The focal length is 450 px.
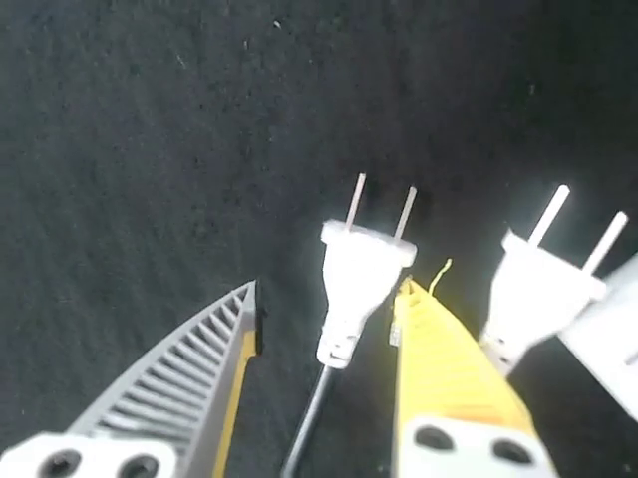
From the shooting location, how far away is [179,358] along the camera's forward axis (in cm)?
9.5

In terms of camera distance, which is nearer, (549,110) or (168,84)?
(549,110)

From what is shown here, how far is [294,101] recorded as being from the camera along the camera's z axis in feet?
0.40

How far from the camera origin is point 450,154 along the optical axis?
4.49 inches

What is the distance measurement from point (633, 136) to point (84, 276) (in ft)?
0.52

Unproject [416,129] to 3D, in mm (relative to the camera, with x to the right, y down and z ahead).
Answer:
(28, -26, 115)

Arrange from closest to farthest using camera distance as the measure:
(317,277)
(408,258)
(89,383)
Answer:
(408,258) < (317,277) < (89,383)

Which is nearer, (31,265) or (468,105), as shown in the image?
(468,105)

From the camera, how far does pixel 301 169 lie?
124 millimetres

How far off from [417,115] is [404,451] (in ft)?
0.26

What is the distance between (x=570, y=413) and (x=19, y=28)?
193 mm

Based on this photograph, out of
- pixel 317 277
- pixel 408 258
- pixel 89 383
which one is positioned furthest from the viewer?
pixel 89 383

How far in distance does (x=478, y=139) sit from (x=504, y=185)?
1.3 cm

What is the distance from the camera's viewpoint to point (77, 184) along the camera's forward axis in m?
0.14

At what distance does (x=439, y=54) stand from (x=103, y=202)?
0.348 ft

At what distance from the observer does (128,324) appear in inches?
5.69

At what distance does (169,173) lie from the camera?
0.440 feet

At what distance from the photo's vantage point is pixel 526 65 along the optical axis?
0.11 m

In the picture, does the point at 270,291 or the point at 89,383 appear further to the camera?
the point at 89,383

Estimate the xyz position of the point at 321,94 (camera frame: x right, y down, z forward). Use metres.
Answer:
(0.004, -0.037, 0.120)

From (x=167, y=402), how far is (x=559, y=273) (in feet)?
0.27

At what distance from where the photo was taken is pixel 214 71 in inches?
4.99

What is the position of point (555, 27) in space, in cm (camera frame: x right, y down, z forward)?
(5.8, -4.8, 10.5)
